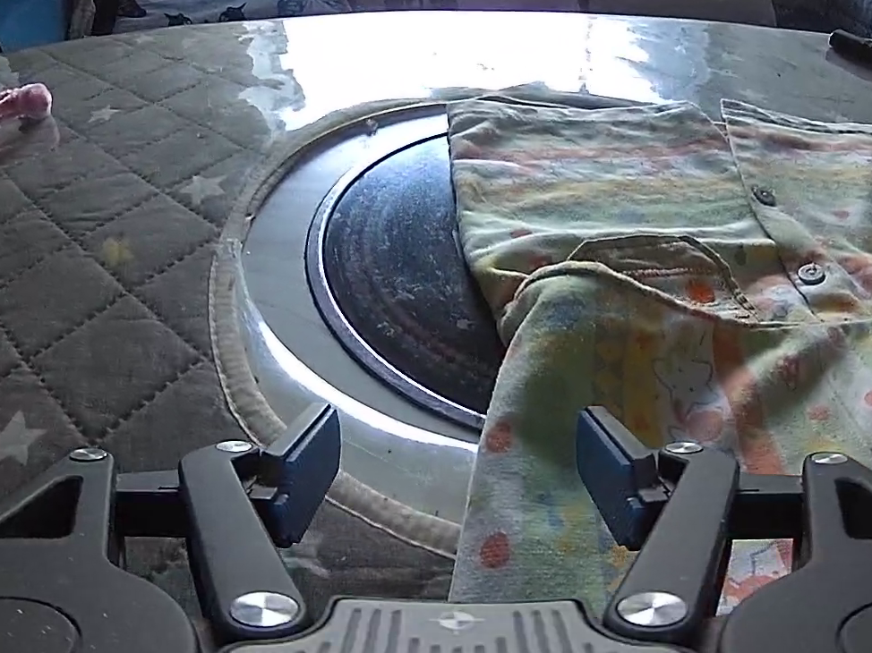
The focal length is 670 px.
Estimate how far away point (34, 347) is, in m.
0.219
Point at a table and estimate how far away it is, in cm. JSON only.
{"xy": [7, 310], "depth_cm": 23.3}
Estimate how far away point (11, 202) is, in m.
0.298
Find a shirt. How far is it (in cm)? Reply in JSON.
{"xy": [723, 212], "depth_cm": 32.1}
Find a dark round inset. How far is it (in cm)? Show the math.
Location: (392, 257)
Opposite edges: (321, 317), (470, 278)
Size in the image = √((470 − 321)² + (317 − 278)²) = 154 px
True size ≈ 6.3 cm
Distance = focal length × true size ÷ size in the image = 670 × 6.3 ÷ 154 = 27.4 cm
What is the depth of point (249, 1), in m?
1.446
